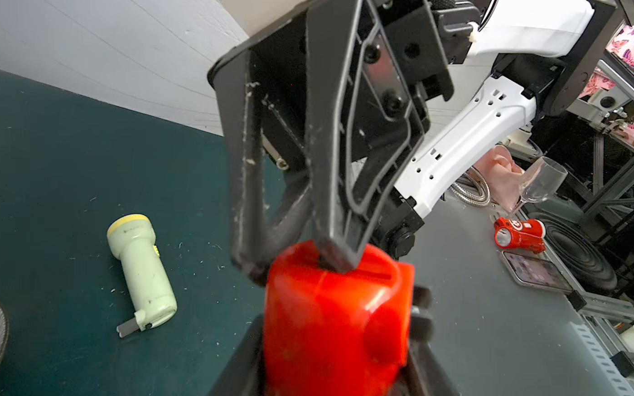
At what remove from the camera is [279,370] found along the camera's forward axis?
7.8 cm

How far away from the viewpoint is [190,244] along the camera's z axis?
430mm

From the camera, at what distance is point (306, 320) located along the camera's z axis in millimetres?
73

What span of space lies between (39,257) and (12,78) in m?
0.39

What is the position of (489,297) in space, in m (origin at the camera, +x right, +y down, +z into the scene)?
(0.305, 0.162, 0.549)

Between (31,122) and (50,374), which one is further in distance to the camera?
(31,122)

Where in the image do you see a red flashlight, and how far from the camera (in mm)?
(332, 345), 72 mm

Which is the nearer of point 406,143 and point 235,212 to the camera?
point 235,212

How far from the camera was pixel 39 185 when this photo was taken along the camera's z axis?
1.364ft

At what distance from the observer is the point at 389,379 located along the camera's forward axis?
0.250 feet

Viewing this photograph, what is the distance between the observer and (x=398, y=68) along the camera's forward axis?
0.11 meters

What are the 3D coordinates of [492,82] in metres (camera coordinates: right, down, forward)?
(0.241, -0.148, 0.392)

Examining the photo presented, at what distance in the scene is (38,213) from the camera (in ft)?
1.28

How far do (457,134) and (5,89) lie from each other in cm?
72.5

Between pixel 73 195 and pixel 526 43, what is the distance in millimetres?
567

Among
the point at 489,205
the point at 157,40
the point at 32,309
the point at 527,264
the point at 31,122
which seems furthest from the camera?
the point at 489,205

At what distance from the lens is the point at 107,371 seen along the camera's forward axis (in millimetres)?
310

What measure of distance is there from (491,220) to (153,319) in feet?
2.40
